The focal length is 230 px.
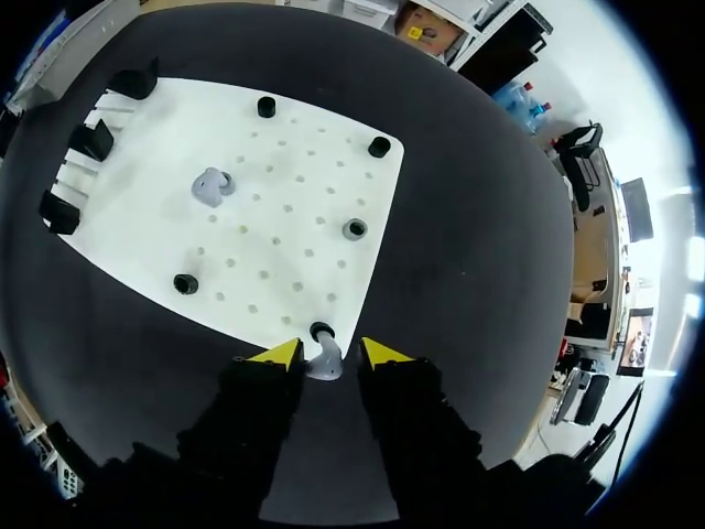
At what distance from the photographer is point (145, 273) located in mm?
106

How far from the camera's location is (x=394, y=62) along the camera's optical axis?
16.9cm

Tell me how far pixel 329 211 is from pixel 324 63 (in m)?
0.142

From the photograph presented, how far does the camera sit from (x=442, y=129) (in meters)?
0.171

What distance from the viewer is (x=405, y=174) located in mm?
156

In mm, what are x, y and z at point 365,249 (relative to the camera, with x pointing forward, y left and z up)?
(139, -16, 5)

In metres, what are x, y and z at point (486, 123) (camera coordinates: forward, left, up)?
(0.193, -0.167, 0.151)

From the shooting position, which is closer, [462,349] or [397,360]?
[397,360]

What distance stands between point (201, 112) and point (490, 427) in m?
0.402

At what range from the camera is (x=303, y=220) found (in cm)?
13.1

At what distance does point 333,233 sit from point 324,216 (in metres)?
0.011

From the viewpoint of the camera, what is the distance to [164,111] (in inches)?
4.37

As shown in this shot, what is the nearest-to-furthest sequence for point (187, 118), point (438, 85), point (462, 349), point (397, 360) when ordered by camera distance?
1. point (397, 360)
2. point (187, 118)
3. point (462, 349)
4. point (438, 85)

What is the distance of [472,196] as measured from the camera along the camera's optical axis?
0.565 ft

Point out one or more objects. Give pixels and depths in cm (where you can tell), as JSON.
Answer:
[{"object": "grey ring", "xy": [353, 230]}, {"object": "grey earbud", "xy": [327, 365], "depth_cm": 9.5}]

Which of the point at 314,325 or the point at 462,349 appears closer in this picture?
the point at 314,325

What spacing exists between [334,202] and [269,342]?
9.0cm

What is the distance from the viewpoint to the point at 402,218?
15.3 centimetres
